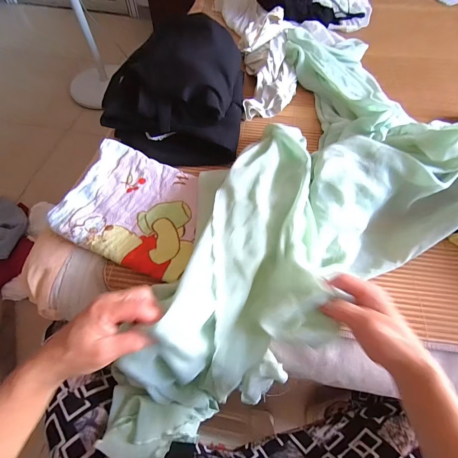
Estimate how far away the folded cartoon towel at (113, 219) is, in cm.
44.9
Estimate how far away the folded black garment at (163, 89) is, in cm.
54.9
